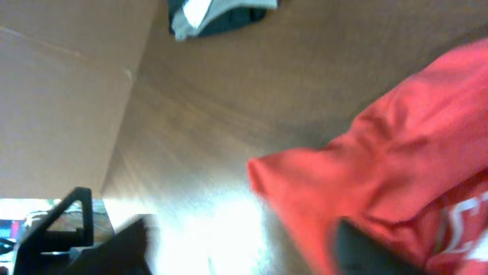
How far should I advance the hand so its fingertips are level with the fabric @ (395, 176)?
Answer: That'd be 94 millimetres.
Sideways, where's the fabric @ (395, 176) compared to the fingertips?
Answer: Should be 122 millimetres right.
